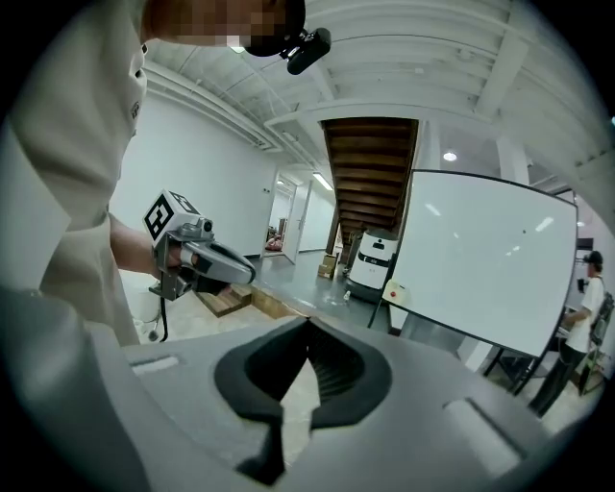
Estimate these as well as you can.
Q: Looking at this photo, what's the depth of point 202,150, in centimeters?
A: Approx. 162.5 centimeters.
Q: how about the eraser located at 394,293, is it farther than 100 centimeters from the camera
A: No.
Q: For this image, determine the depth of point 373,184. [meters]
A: Approx. 2.360 meters.
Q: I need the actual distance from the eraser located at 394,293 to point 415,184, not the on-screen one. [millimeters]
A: Approx. 690 millimeters.
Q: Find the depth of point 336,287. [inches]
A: Approx. 93.4 inches.
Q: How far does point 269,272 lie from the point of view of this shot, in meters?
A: Approx. 2.463 meters.
